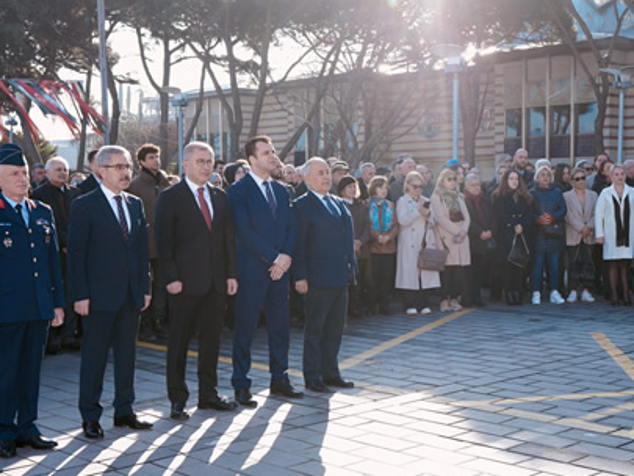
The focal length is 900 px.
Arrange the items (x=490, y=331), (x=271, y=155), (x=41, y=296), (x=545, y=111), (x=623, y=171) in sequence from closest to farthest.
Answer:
(x=41, y=296) → (x=271, y=155) → (x=490, y=331) → (x=623, y=171) → (x=545, y=111)

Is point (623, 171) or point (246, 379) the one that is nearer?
point (246, 379)

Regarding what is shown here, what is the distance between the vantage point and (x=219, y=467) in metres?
5.18

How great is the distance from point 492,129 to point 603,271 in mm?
24981

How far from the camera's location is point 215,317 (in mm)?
6704

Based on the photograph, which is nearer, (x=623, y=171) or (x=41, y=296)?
(x=41, y=296)

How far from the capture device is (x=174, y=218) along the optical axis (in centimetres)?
649

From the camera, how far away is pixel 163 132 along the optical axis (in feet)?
102

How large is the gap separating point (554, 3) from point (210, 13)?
9.77 m

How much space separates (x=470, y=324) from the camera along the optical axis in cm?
1075

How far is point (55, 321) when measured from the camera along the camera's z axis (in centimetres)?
589

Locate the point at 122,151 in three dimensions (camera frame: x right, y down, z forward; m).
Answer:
(-1.27, -0.57, 6.00)

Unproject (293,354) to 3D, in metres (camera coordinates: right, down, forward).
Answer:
(-0.23, 1.16, 8.97)

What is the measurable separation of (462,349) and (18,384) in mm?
4671

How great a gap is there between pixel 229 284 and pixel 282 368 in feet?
2.87

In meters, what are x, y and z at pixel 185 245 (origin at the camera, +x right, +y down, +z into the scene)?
(-0.94, 0.05, 6.51)

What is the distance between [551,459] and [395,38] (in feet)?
71.1

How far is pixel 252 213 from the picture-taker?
6824mm

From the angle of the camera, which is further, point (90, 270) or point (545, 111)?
point (545, 111)

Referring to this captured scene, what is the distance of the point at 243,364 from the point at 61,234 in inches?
133

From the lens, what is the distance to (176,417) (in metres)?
6.38

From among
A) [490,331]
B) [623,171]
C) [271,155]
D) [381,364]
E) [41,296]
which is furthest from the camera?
[623,171]

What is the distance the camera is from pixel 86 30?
2927 centimetres
